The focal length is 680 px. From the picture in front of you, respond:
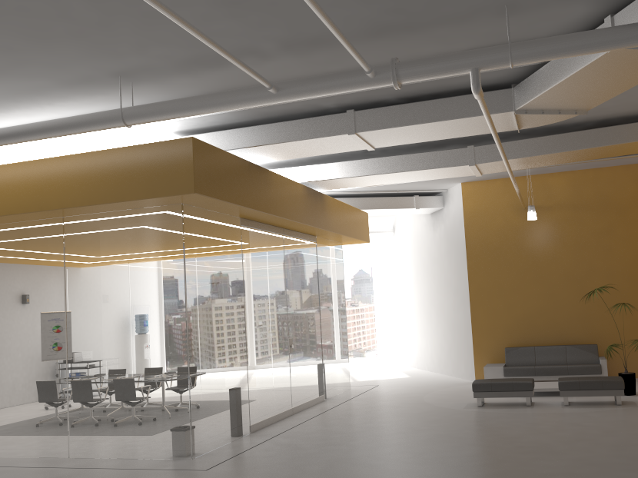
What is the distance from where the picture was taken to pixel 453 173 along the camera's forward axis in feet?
38.5

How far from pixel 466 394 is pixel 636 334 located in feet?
13.2

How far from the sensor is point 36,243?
31.9 feet

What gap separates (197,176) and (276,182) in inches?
97.9

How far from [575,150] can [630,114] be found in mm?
952

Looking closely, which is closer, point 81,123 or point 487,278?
point 81,123

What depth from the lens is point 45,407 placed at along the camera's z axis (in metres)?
9.44

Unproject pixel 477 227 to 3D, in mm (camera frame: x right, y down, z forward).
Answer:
(3583, -251, 15271)

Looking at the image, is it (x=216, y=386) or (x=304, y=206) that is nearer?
(x=216, y=386)

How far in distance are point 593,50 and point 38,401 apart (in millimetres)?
8188

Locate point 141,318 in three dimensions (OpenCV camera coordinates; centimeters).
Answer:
(-233, 105, 904)

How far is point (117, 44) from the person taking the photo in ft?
22.3

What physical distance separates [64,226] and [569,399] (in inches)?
339

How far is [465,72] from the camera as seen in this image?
6.48 metres

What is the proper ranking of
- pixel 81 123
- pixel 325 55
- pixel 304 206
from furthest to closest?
pixel 304 206, pixel 81 123, pixel 325 55

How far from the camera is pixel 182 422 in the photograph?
28.6 feet

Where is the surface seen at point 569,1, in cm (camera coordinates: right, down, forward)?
(232, -220, 626)

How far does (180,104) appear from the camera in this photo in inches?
291

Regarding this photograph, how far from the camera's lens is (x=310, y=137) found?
9282 mm

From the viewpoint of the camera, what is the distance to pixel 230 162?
9.32 meters

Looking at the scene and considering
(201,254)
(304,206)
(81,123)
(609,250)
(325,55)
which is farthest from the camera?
(609,250)

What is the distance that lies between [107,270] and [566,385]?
7346 mm

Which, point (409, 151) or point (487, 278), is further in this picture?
point (487, 278)
